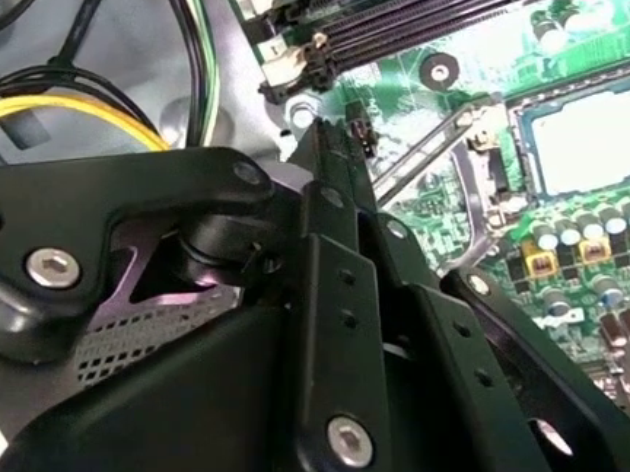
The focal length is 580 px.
the small square silvery cpu at (x=594, y=137) depth (from camera): 17.6 cm
pixel (x=330, y=369) depth value: 7.4 cm
closest between pixel (x=401, y=236) and pixel (x=444, y=99): pixel (x=401, y=236)
straight-line distance the small square silvery cpu at (x=594, y=137) to pixel (x=621, y=158): 1.3 cm
estimated 3D distance, pixel (x=444, y=99) to pixel (x=610, y=343): 12.4 cm
